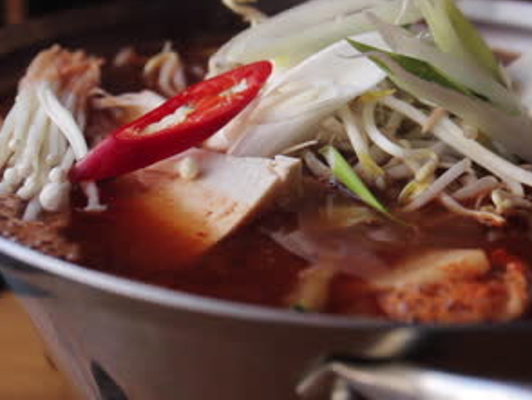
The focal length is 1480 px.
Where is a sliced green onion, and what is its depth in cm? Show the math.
Pixel: (411, 67)
Endpoints: (348, 42), (484, 98)
Apparent span = √((484 - 348)² + (98 - 42)²) = 147 px
True span ≈ 4.2 cm
Depth = focal length × true span / apparent span = 1480 × 4.2 / 147 = 42.3 cm
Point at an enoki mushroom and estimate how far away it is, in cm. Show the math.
Pixel: (44, 134)
Endpoints: (22, 218), (71, 53)
Apparent span = √((71 - 22)² + (218 - 53)²) = 172 px
True span ≈ 4.9 cm
Depth = focal length × true span / apparent span = 1480 × 4.9 / 172 = 42.2 cm
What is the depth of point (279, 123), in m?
0.418
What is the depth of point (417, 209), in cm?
40.2
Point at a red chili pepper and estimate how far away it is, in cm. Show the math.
Pixel: (178, 134)
Endpoints: (71, 180), (270, 71)
Apparent span = √((270 - 71)² + (180 - 71)²) = 227 px
True span ≈ 6.2 cm
Depth = focal length × true span / apparent span = 1480 × 6.2 / 227 = 40.4 cm
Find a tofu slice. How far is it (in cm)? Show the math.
Pixel: (210, 192)
Endpoints: (123, 201), (299, 181)
Apparent span = √((299 - 123)² + (201 - 181)²) = 177 px
True span ≈ 4.7 cm
Depth = focal length × true span / apparent span = 1480 × 4.7 / 177 = 39.3 cm
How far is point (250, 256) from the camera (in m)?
0.379
